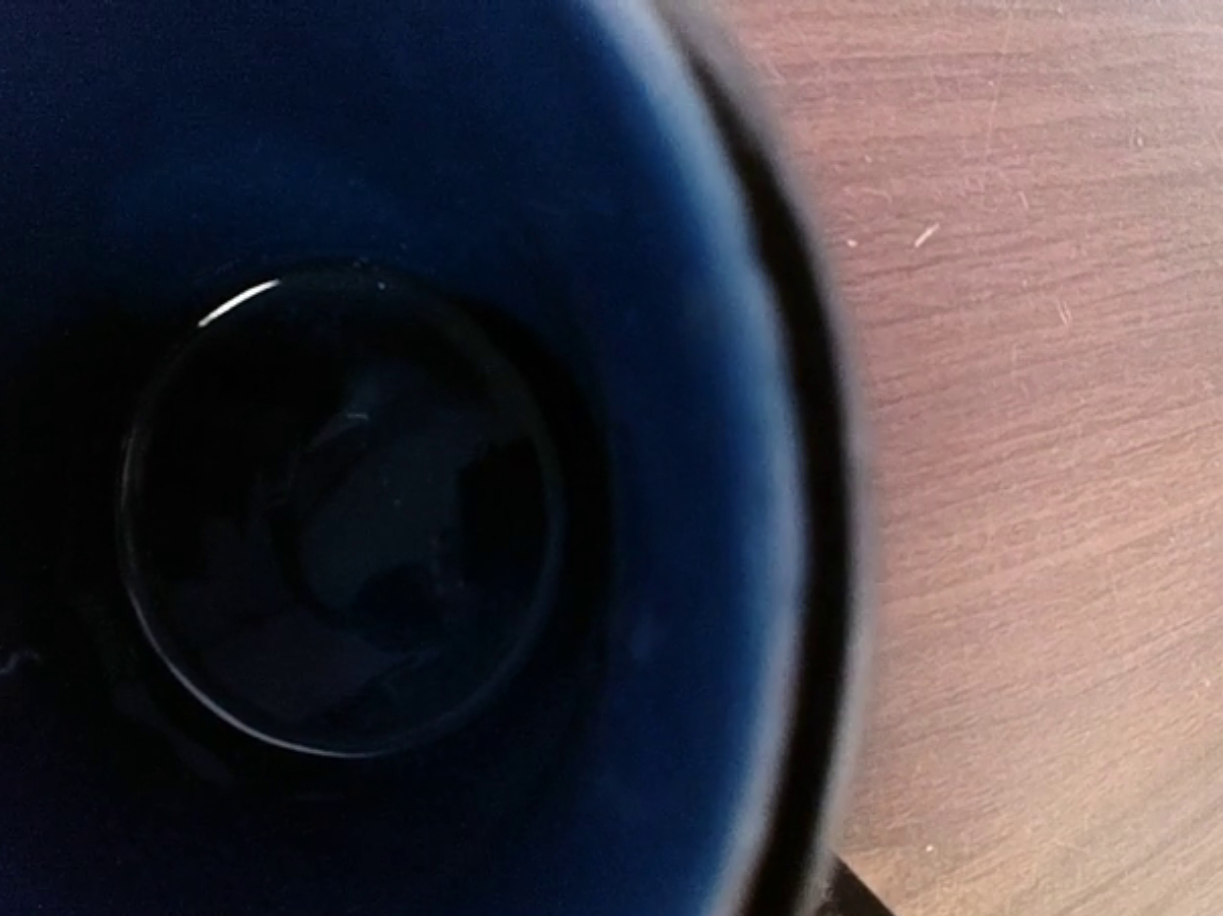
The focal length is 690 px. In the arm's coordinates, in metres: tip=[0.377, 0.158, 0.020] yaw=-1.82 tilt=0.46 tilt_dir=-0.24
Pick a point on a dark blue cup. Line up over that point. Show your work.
Dark blue cup: pixel (216, 222)
Spot straight below the gripper: (596, 821)
Offset right in the image ≈ -0.048 m
Offset up in the image ≈ 0.089 m
Image right, in the arm's axes = (cos(yaw), sin(yaw)) = (cos(-1.82), sin(-1.82)) = (-0.247, -0.969)
Image up, in the arm's axes = (-sin(yaw), cos(yaw)) = (0.969, -0.247)
Move = offset right × image right + offset up × image up = -0.048 × (-0.247, -0.969) + 0.089 × (0.969, -0.247) = (0.098, 0.025) m
Goal = tip + move = (0.377, 0.158) + (0.098, 0.025) = (0.475, 0.183) m
Distance to move = √(0.098² + 0.025²) = 0.101 m
Lined up before the move (within 0.02 m)? 0.101 ≥ 0.02, so no
